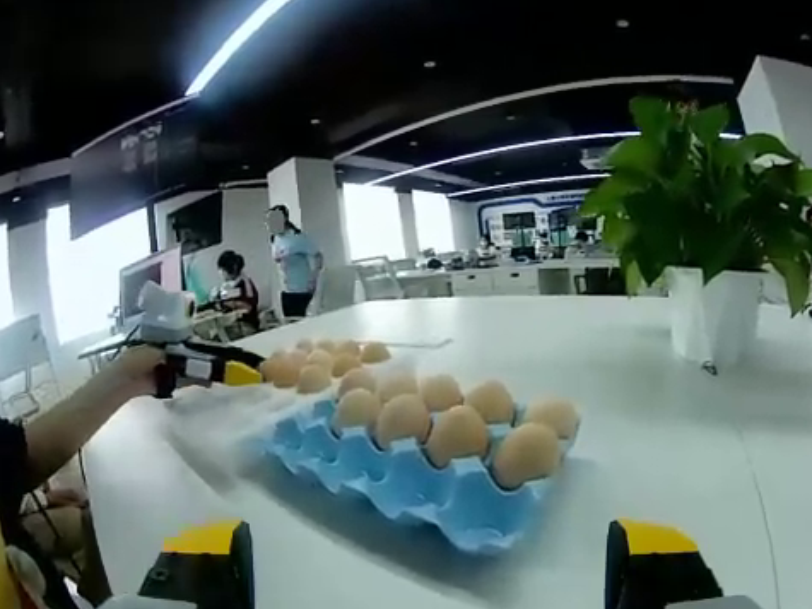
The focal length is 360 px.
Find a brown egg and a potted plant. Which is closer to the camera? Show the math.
Brown egg: at (460, 431), depth ≈ 22.3 cm
Potted plant: at (703, 207), depth ≈ 29.3 cm
Comparison: 22.3 < 29.3
Closer: brown egg
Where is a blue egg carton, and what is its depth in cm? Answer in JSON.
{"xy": [482, 517], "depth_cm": 18.9}
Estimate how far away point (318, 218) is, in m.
4.295
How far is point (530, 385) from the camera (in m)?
0.407
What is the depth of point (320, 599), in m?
0.154
